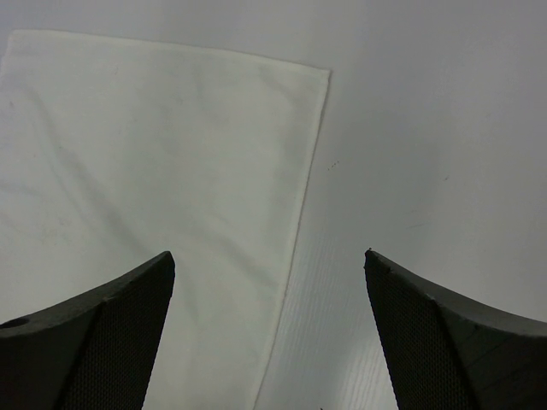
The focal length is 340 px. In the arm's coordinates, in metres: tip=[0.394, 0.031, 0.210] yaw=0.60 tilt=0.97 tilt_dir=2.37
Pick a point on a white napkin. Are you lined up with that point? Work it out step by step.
White napkin: pixel (143, 149)
Going straight down, the gripper lands at: (323, 241)
Gap right in the picture ≈ -0.217 m
Gap up in the picture ≈ 0.112 m
Picture right, in the arm's axes = (cos(yaw), sin(yaw)) = (cos(0.60), sin(0.60)) = (0.825, 0.565)
Picture up, in the arm's axes = (-sin(yaw), cos(yaw)) = (-0.565, 0.825)
Move = gap right × picture right + gap up × picture up = -0.217 × (0.825, 0.565) + 0.112 × (-0.565, 0.825) = (-0.242, -0.030) m
Goal = tip + move = (0.394, 0.031) + (-0.242, -0.030) = (0.152, 0.001) m
Distance to move = √((-0.242)² + (-0.030)²) = 0.244 m
Lined up (within 0.02 m)? 0.244 ≥ 0.02, so no
